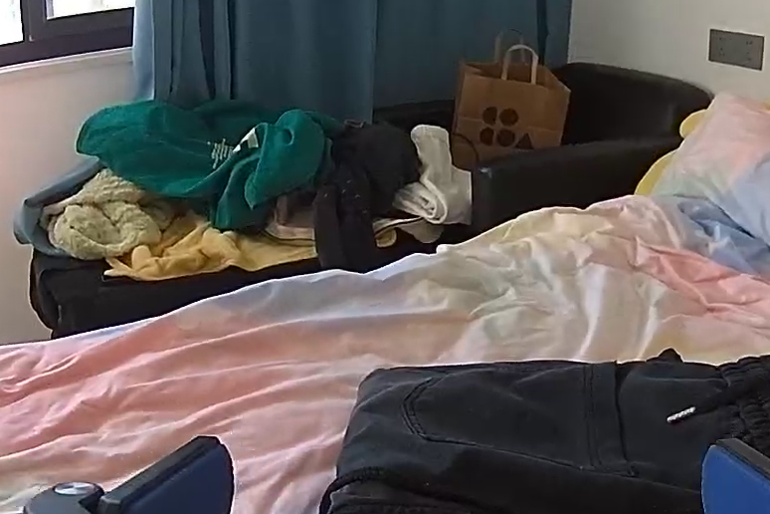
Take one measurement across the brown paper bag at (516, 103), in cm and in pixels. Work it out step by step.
Actual size ≈ 29.1 cm
Edge pixels: (457, 95), (566, 110)
Apparent size = sqrt((566 - 457)^2 + (110 - 95)^2) = 110 px
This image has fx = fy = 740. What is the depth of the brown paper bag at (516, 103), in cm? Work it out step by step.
Depth = focal length * actual size / apparent size = 740 * 29.1 / 110 = 195.8 cm
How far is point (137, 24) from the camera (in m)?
1.61
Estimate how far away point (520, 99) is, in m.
1.91
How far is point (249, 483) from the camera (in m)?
0.58
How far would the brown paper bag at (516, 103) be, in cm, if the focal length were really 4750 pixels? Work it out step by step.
Depth = focal length * actual size / apparent size = 4750 * 29.1 / 110 = 1256.6 cm
